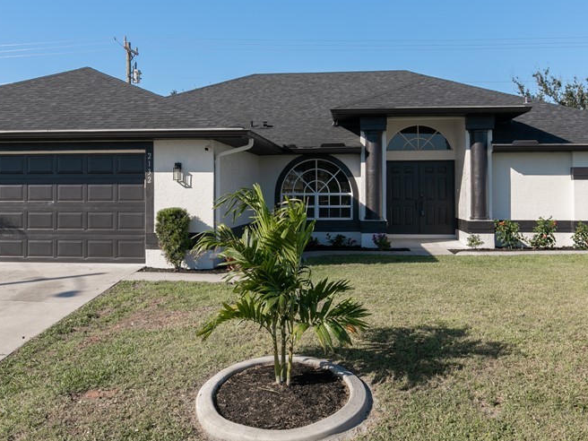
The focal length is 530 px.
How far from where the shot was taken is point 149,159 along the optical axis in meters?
10.4

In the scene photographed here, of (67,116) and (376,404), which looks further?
(67,116)

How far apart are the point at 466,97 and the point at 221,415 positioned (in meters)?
12.1

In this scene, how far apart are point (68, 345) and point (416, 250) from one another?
973 cm

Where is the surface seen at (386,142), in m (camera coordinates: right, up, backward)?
(2.59, 2.22, -15.21)

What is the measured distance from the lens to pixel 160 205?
413 inches

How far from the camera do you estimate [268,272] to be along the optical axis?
4.26 m

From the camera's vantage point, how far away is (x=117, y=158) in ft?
34.5

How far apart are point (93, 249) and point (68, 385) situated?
21.1ft

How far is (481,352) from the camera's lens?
546 cm

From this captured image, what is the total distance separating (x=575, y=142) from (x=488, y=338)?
423 inches

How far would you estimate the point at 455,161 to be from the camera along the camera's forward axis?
1565 cm

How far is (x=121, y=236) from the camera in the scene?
10637mm

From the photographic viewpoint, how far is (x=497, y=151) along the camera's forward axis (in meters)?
14.6

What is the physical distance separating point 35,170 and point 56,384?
7104 mm

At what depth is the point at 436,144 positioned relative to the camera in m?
15.8

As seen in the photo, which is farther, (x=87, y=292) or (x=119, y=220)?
(x=119, y=220)

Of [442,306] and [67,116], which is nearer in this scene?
[442,306]

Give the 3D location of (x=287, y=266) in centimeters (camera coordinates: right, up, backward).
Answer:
(-7, -37, -437)

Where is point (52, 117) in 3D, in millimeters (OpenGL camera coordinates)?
(-4937, 2093, -10317)

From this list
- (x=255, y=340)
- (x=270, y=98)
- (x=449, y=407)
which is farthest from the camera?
(x=270, y=98)

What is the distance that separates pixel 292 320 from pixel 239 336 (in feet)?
6.10

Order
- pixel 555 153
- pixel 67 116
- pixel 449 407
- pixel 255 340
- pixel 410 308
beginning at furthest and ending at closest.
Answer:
pixel 555 153 → pixel 67 116 → pixel 410 308 → pixel 255 340 → pixel 449 407
